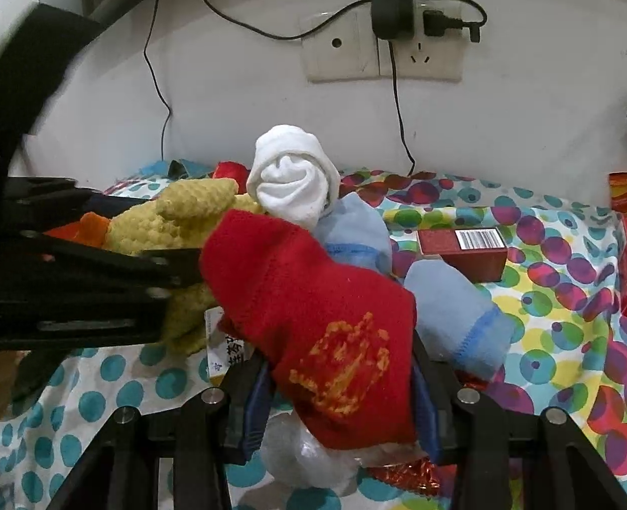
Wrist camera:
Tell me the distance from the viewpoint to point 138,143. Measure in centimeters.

50.1

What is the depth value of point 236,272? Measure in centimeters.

10.2

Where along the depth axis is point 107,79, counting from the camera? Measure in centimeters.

43.4

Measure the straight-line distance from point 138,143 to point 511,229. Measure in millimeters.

610

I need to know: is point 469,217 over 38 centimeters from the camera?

nope

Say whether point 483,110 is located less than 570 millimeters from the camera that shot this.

yep

